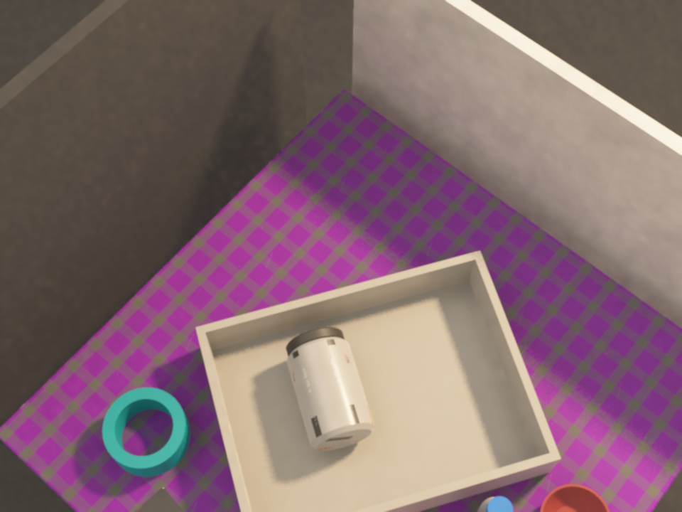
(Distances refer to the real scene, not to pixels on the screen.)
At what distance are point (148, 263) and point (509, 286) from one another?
1.937 feet

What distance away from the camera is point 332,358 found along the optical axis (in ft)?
4.24

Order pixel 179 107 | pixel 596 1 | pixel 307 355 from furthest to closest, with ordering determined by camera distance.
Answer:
pixel 596 1 → pixel 179 107 → pixel 307 355

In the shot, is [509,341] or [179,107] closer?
[509,341]

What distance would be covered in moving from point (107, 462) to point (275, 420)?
0.23 meters

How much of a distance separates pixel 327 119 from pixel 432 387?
1.501 ft

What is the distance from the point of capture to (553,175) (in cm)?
140.6

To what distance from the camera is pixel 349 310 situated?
55.07 inches

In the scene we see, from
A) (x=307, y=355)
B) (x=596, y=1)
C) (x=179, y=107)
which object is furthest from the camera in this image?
(x=596, y=1)

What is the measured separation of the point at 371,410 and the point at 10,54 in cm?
179.0

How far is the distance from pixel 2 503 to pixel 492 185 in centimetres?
133.0

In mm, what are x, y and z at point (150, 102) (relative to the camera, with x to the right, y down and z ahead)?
(-253, -205, 1331)

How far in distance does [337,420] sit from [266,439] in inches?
5.06

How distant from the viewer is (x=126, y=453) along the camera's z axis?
4.195 feet

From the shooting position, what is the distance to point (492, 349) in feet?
4.55

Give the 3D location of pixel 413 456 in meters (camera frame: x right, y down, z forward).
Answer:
(0.097, 0.265, 1.323)

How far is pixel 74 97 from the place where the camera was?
1.19m

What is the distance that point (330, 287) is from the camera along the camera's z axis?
4.687 ft

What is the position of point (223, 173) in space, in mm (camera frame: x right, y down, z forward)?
(-194, -136, 1645)

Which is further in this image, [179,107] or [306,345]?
[179,107]

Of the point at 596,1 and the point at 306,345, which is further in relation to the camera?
the point at 596,1

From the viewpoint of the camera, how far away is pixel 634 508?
4.254 ft

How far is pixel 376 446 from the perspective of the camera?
52.28 inches
